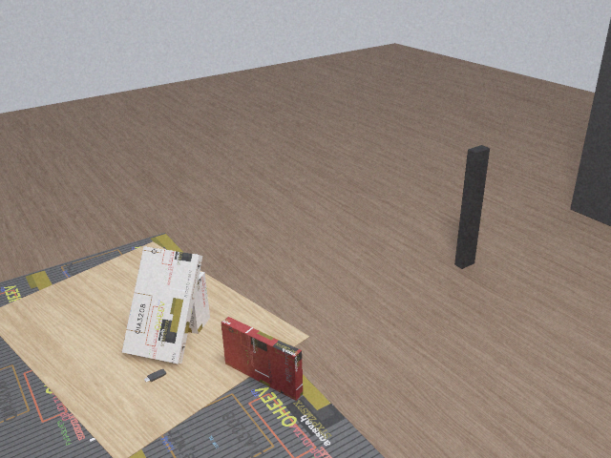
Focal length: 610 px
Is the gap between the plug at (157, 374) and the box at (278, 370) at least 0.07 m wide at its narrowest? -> Yep.
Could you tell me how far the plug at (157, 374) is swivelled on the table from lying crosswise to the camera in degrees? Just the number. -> 38
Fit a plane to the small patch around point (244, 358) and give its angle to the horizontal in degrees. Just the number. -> 90
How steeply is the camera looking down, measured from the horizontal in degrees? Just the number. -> 29
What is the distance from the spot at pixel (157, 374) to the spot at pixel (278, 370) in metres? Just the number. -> 0.21
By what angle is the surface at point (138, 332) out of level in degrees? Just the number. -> 52
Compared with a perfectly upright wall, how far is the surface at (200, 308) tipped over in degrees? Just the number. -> 0
